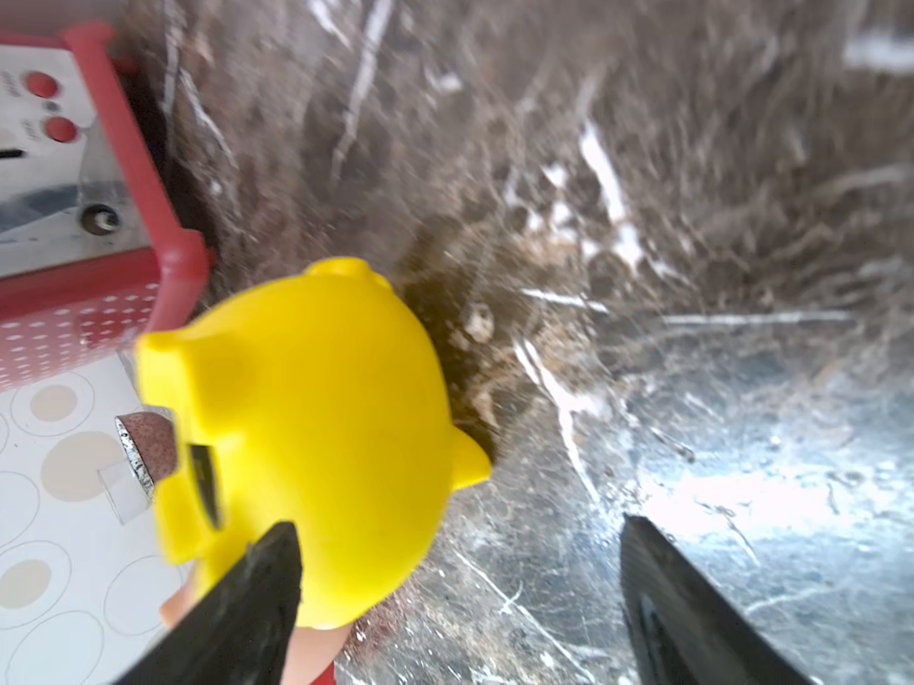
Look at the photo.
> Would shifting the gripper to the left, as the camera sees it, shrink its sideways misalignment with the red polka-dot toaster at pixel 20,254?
yes
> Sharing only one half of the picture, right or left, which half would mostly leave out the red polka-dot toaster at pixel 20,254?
right
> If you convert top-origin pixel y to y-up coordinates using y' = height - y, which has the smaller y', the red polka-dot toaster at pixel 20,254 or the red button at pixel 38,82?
the red polka-dot toaster
